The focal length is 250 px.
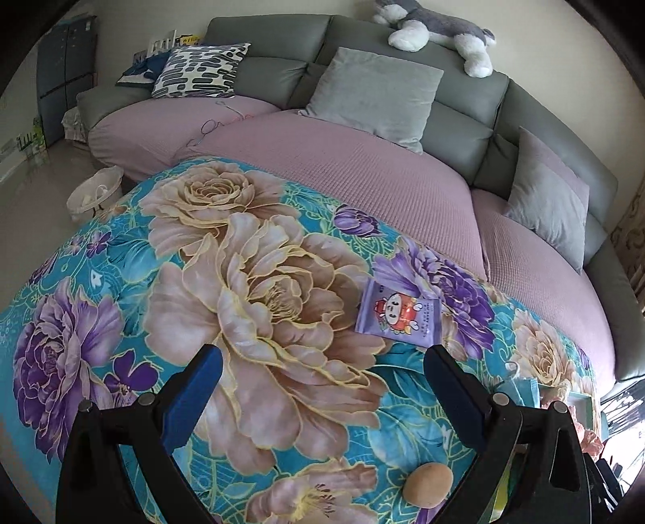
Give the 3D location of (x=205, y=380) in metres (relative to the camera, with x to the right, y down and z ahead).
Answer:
(-0.049, 0.044, 0.090)

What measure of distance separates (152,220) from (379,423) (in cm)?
36.2

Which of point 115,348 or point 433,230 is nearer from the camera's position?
point 115,348

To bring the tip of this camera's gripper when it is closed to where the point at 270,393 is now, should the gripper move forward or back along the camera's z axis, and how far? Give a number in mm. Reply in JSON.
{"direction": "forward", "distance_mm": 68}

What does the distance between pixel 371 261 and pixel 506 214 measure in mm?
587

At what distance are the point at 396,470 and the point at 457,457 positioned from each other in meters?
0.074

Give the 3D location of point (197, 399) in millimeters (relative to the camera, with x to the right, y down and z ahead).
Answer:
(-49, 49, 81)

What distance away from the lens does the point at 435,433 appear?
0.194 meters

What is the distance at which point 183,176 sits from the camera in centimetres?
34.8

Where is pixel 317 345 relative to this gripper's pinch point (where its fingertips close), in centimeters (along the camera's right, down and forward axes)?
(-0.3, 3.1, 10.3)

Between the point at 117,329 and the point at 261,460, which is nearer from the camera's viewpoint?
the point at 261,460

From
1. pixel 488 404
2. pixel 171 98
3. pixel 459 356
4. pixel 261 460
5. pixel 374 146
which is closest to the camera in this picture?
pixel 488 404

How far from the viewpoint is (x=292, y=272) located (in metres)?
0.281

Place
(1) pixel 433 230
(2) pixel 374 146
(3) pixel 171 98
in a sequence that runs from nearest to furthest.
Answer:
(1) pixel 433 230
(2) pixel 374 146
(3) pixel 171 98

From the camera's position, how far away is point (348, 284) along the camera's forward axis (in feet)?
0.950

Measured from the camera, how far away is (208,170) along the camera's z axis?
1.231 ft

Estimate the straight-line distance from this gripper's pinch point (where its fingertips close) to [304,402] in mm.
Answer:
103

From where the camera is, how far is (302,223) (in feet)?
1.091

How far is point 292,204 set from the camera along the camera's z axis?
35.5cm

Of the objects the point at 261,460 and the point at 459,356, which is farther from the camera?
the point at 459,356

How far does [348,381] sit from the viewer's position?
21.7 cm

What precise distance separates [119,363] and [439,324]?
0.345m

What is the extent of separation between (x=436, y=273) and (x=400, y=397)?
0.641 feet

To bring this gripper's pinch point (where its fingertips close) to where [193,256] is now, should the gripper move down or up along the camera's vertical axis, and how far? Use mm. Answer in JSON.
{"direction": "up", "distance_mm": 60}

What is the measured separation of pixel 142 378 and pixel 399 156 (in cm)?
69.8

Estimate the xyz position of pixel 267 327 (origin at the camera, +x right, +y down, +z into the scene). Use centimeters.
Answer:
(-5.3, 4.9, 23.4)

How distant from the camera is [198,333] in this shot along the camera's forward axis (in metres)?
0.213
